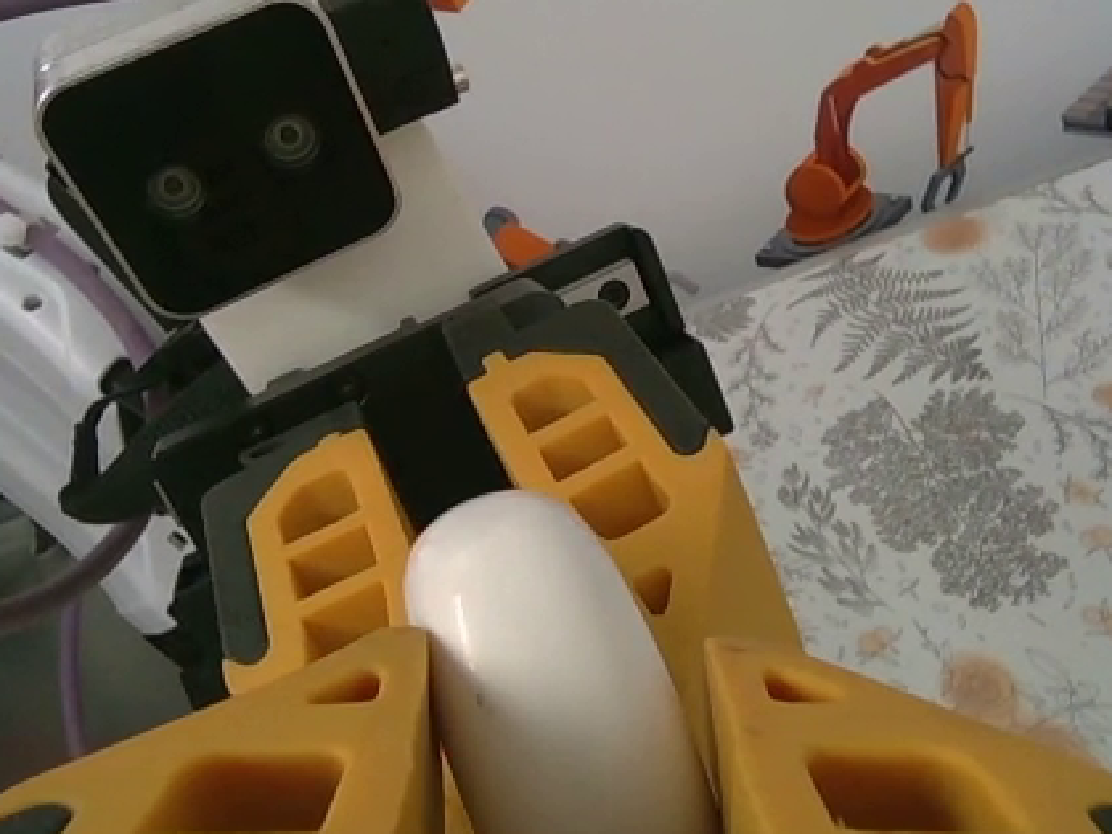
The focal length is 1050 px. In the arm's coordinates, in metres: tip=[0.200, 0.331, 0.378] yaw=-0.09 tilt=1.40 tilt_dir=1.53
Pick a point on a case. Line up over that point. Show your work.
Case: at (557, 713)
Spot straight below the gripper: (578, 690)
Offset right in the picture ≈ 0.001 m
Offset up in the picture ≈ -0.007 m
Picture right, in the arm's axes = (cos(yaw), sin(yaw)) = (cos(-0.09), sin(-0.09)) = (0.996, -0.090)
Picture up, in the arm's axes = (-sin(yaw), cos(yaw)) = (0.090, 0.996)
Move = offset right × picture right + offset up × picture up = 0.001 × (0.996, -0.090) + (-0.007) × (0.090, 0.996) = (0.000, -0.007) m
New position = tip + move = (0.200, 0.331) + (0.000, -0.007) = (0.200, 0.324) m
Length of the move = √(0.000² + (-0.007)²) = 0.007 m
Already lined up (within 0.02 m)? 0.007 < 0.02, so yes
